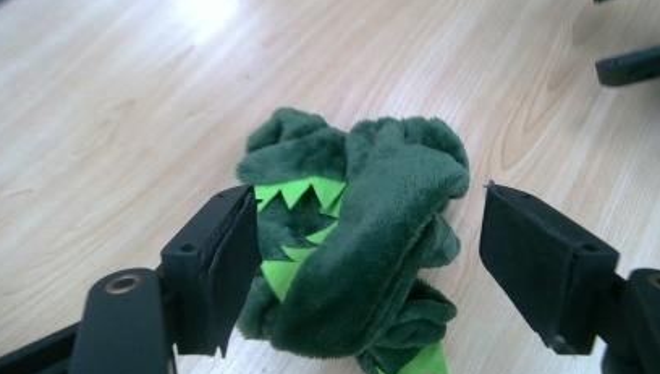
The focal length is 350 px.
Input: If I'm looking through this camera, how far away is the green plush toy at pixel <371, 237>? Measure in centimetres. No need to be exact. Tell me briefly.
Output: Depth: 11 cm.
Input: What distance separates pixel <282, 366> from the camera? Measure in centimetres. No need to be exact. Tell me briefly.
Output: Depth: 21 cm.
Input: Which object has the greater depth, pixel <143, 60> or pixel <194, 180>? Answer in a sentence.
Output: Pixel <143, 60> sits farther back.
Input: What is the true 3D distance from the green plush toy at pixel <371, 237> to pixel <16, 285>? Measure in centimetres. No need to be exact. Answer in a sentence.
Output: I'd say 26 cm.
